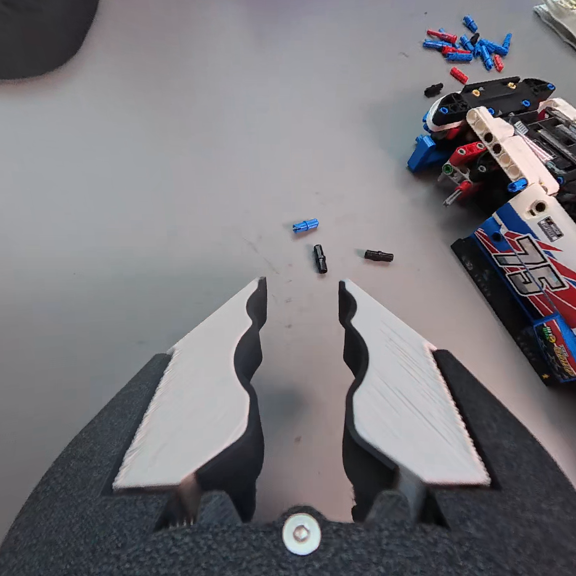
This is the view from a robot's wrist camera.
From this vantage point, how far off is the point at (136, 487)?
6cm

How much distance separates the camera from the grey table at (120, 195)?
19cm

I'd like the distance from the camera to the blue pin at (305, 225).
19cm

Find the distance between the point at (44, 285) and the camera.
17cm

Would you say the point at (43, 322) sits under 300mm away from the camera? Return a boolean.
true

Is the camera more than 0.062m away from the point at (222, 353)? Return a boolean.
true

